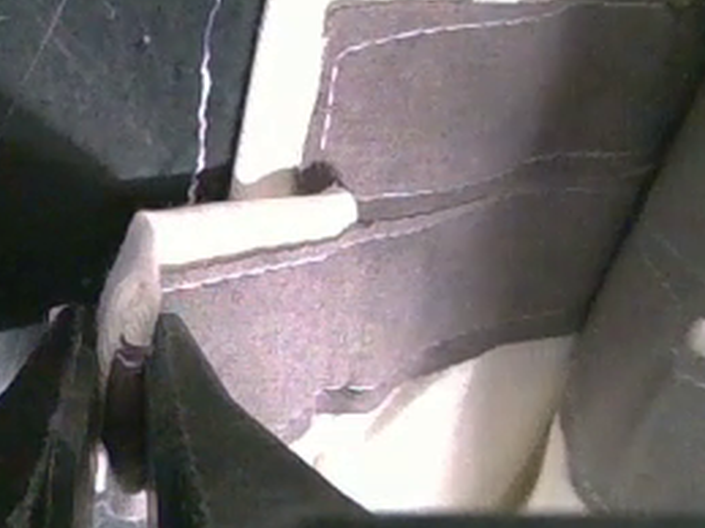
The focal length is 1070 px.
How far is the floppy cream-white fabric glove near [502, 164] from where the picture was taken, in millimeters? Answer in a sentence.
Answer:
The floppy cream-white fabric glove near [502, 164] sits 198 millimeters from the camera.
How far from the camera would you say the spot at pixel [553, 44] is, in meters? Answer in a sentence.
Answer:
The spot at pixel [553, 44] lies at roughly 0.193 meters from the camera.
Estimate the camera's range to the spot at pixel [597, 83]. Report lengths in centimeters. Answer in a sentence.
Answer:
The distance from the camera to the spot at pixel [597, 83] is 20.6 centimeters.
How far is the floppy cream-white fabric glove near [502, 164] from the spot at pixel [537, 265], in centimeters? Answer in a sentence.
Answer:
In the real scene, the floppy cream-white fabric glove near [502, 164] and the spot at pixel [537, 265] are separated by 3.2 centimeters, point to point.
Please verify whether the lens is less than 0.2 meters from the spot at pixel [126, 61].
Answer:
yes
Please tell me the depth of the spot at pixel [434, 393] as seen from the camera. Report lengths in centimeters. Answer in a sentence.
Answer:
The spot at pixel [434, 393] is at a depth of 22.1 centimeters.
